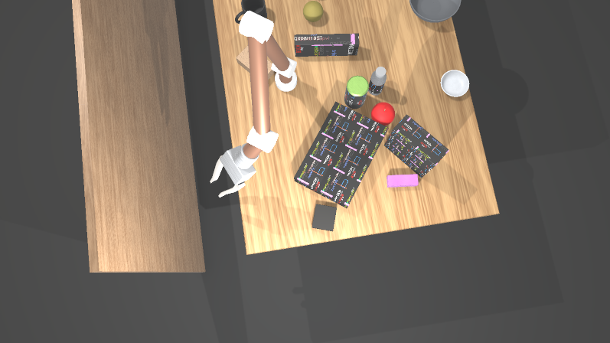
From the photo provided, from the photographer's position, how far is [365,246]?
6.761 feet

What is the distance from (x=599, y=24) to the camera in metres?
2.25

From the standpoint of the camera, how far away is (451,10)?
5.219 feet

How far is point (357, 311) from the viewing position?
6.589ft

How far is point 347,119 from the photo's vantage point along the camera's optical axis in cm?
148.8

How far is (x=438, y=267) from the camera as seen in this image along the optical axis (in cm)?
203.9

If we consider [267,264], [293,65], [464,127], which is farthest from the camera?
[267,264]

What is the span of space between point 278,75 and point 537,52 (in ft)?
4.45

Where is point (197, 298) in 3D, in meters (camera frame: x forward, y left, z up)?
(2.029, 0.449, -0.526)

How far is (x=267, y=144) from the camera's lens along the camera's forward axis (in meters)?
1.16

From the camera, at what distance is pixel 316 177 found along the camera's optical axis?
1.45 m

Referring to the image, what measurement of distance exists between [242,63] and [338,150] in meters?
0.42

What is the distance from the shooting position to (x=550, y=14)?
7.425 ft

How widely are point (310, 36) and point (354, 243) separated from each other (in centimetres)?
92.9

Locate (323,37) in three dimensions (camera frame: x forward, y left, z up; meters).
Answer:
(1.518, -0.057, 0.419)

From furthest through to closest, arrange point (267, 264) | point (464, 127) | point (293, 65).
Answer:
point (267, 264)
point (464, 127)
point (293, 65)

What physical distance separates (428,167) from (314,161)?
33.2 cm

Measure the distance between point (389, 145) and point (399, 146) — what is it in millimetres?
59

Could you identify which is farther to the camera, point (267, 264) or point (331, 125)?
point (267, 264)

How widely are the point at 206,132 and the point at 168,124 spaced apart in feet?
1.18

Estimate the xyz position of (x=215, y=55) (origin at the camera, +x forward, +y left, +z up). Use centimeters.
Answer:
(224.9, 41.3, 53.5)
